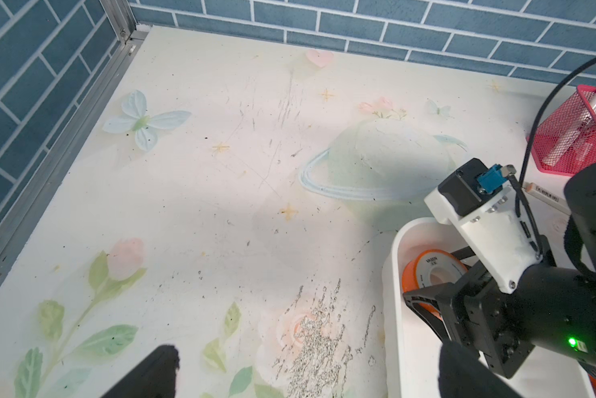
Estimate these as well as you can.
Would you say the orange-flanged sealing tape spool at (434, 269) is less than 6 inches from the gripper's fingertips? (yes/no)
no
